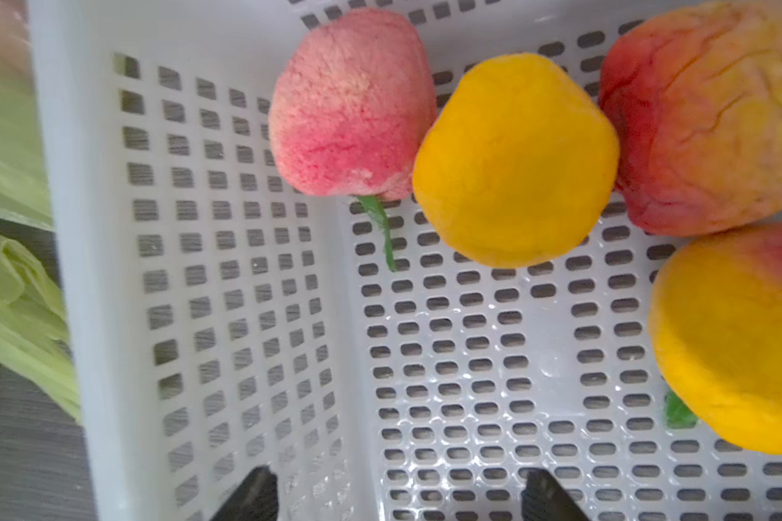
<question>Would a person carrying the white basket at (259, 348) over to the yellow fruit at (516, 159) have to move it toward the right or the left side of the photo?</question>
<answer>right</answer>
<question>Which horizontal direction does the white basket at (259, 348) take toward the peach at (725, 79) in this image, right or left?</question>
<answer>right</answer>
<question>To place the peach at the white basket at (259, 348), would a person move it down or up in the picture?</question>
<answer>down</answer>
<question>With respect to the image's vertical axis, is the white basket at (259, 348) displaced down or up from the yellow fruit at (516, 159)?</question>
<answer>down</answer>
<question>To get the white basket at (259, 348) over to the peach, would it have to move closer to the camera or farther from the camera?</question>
<answer>closer</answer>
